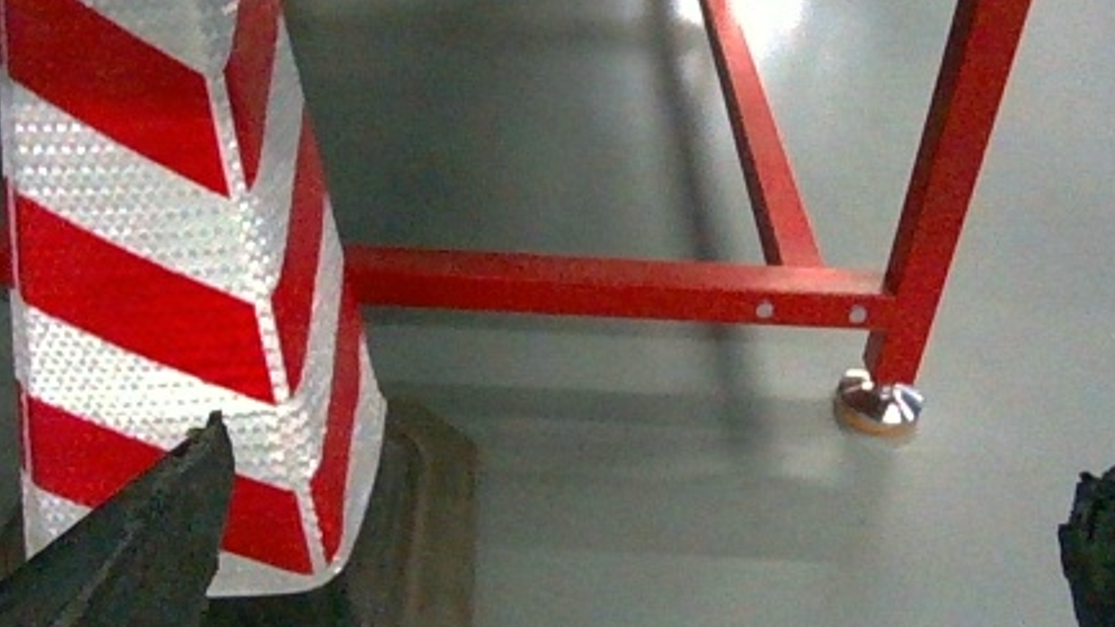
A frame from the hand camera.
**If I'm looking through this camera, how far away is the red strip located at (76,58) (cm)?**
It's roughly 50.8 cm from the lens.

